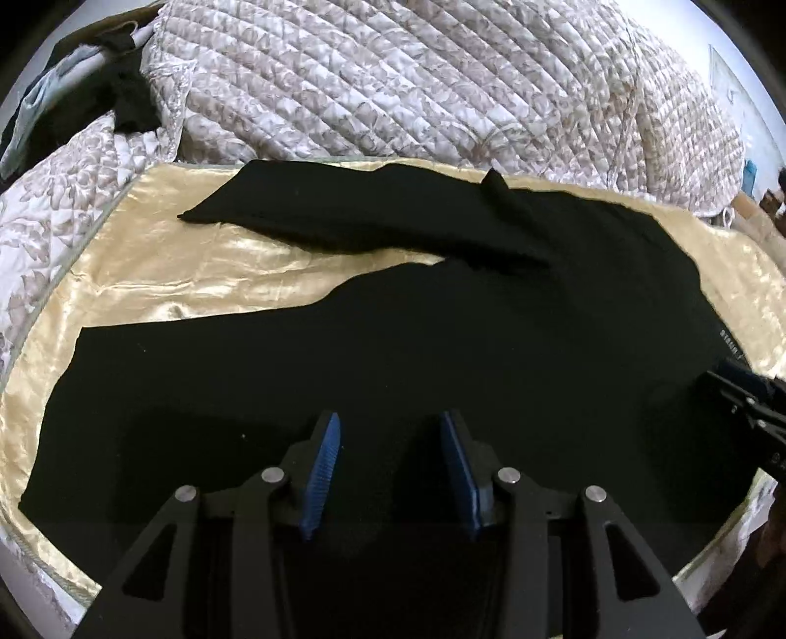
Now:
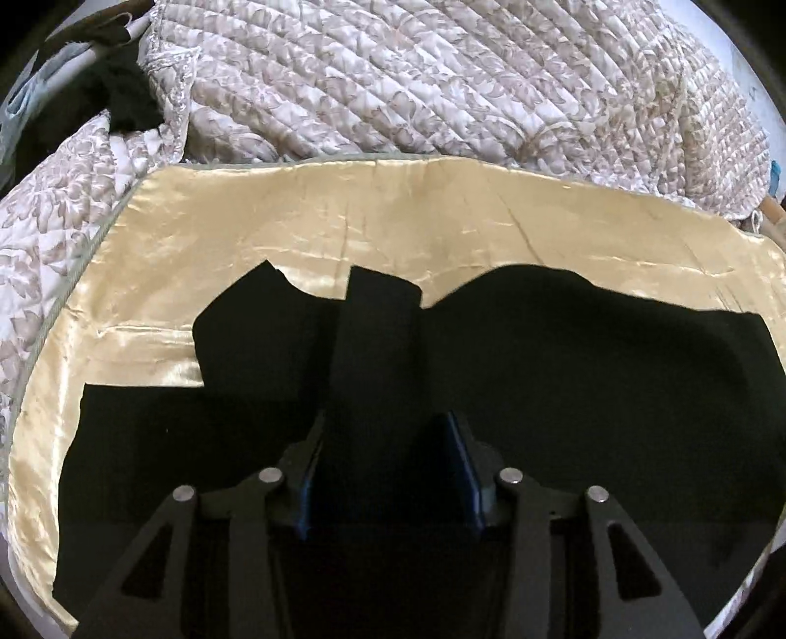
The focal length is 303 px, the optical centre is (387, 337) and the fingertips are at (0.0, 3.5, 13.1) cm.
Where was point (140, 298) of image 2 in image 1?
[134, 266]
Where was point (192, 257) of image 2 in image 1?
[180, 237]
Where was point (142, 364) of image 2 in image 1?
[133, 311]
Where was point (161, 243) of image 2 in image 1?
[155, 226]
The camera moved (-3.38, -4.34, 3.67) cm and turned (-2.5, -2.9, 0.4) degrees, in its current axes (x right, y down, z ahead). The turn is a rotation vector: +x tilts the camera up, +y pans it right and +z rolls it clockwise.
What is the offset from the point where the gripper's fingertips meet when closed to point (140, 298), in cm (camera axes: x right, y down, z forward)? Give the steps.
In image 1: (134, 266)
Lens distortion: too large to triangulate
Estimated depth ~ 17.4 cm
Right of the camera ~ -19.1 cm
Down from the camera ~ -3.0 cm
From the fingertips = (right, down, depth) - fingertips = (-19.1, -3.0, 17.4) - (0.0, 3.5, 13.1) = (-19.1, -6.5, 4.3) cm
Would closing now pinch that exact spot? no
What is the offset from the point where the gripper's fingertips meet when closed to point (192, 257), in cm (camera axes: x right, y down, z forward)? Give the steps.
In image 1: (180, 237)
Lens distortion: too large to triangulate
Estimated depth ~ 20.2 cm
Right of the camera ~ -15.8 cm
Down from the camera ~ -6.4 cm
From the fingertips = (right, down, depth) - fingertips = (-15.8, -6.4, 20.2) - (0.0, 3.5, 13.1) = (-15.8, -9.9, 7.1) cm
Would closing now pinch that exact spot? no
